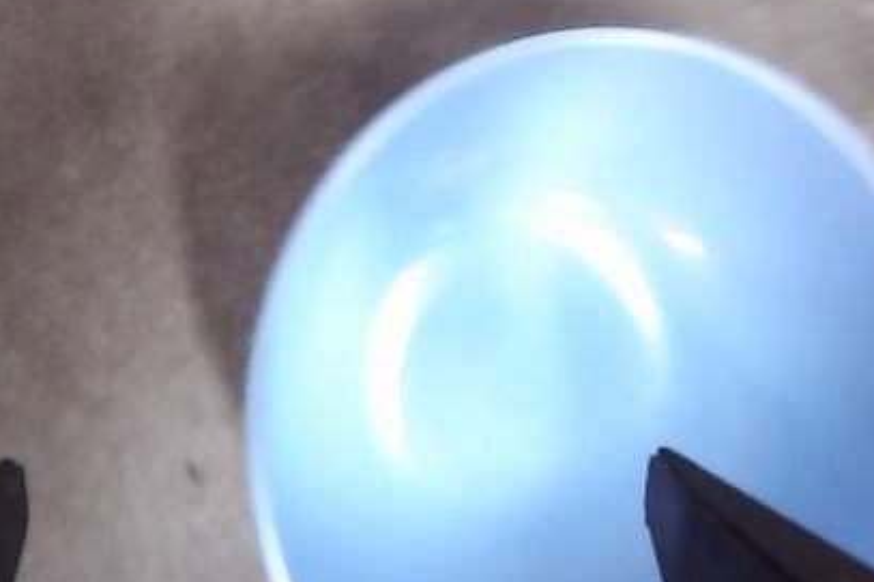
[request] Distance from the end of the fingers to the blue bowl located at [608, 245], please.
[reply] About 0.113 m
